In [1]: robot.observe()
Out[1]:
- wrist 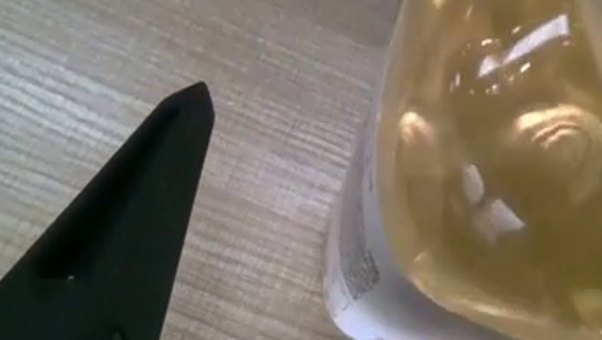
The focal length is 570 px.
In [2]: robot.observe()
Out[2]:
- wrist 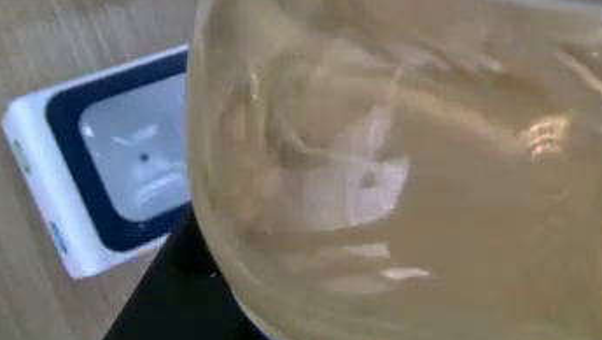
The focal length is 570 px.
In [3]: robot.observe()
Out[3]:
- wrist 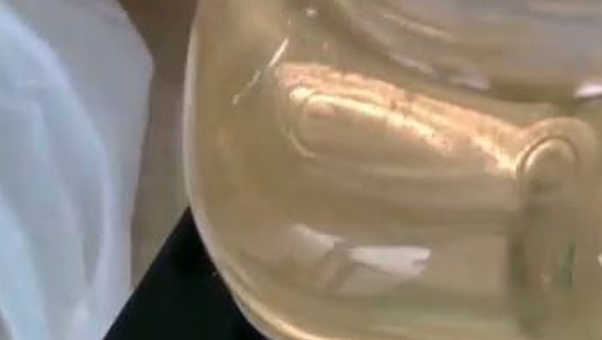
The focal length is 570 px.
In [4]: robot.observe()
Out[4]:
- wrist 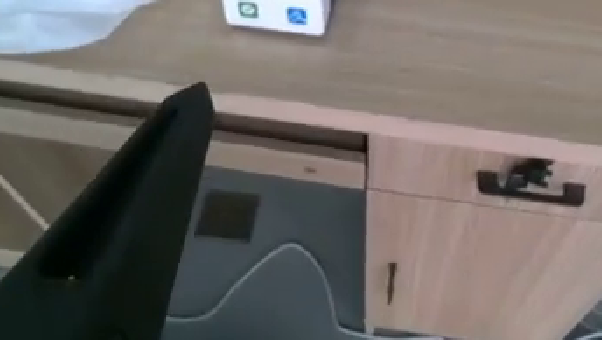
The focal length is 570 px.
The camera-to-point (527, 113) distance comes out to 48 centimetres.
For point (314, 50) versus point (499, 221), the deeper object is point (499, 221).
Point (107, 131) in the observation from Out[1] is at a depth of 20 centimetres.
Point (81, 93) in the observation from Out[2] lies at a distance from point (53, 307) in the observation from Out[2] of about 12 centimetres.
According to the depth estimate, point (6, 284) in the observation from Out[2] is 33 centimetres from the camera.
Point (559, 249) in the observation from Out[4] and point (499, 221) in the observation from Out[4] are 10 centimetres apart.
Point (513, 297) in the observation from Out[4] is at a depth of 81 centimetres.
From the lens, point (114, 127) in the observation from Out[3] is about 37 centimetres away.
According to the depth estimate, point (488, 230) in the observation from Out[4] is 64 centimetres from the camera.
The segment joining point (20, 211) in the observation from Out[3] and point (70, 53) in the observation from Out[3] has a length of 10 centimetres.
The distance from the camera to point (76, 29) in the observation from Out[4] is 53 centimetres.
